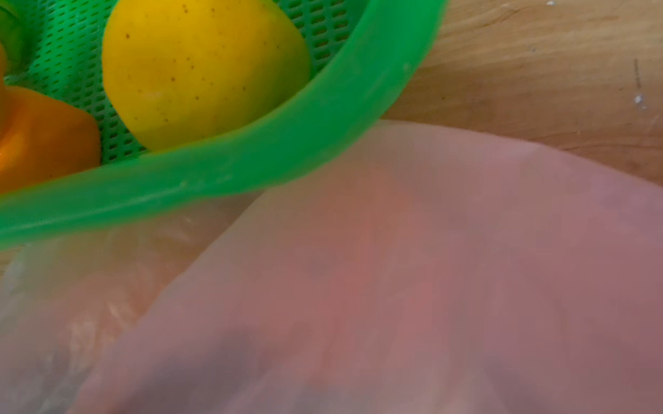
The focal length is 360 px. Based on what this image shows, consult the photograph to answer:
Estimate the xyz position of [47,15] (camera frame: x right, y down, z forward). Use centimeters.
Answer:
(-21.8, -13.9, 26.6)

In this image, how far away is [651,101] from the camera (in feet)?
0.436

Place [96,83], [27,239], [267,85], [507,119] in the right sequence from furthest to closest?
[96,83]
[507,119]
[267,85]
[27,239]

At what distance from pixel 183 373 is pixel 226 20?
98mm

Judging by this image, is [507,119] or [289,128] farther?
[507,119]

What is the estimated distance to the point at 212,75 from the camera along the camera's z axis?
0.116 meters

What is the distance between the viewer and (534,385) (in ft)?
0.352

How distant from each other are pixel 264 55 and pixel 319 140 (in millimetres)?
64

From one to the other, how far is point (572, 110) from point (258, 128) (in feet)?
0.430

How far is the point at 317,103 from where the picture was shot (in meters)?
0.074

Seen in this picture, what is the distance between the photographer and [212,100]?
119mm

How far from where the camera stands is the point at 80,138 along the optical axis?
20.5 cm

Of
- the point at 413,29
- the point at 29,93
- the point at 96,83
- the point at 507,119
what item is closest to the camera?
the point at 413,29

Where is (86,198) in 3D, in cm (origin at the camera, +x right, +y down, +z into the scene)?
(-6.1, -0.2, 9.1)

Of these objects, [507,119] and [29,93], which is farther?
[29,93]

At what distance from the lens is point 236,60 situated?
0.382ft

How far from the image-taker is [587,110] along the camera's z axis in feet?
0.460

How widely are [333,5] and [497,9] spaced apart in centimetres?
7.9

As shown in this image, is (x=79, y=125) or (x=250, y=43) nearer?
(x=250, y=43)

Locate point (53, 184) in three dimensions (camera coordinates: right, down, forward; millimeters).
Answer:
(-74, -6, 97)

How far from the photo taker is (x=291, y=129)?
7.5 cm

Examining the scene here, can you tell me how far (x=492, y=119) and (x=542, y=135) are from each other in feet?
0.066

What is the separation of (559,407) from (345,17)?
0.167 m
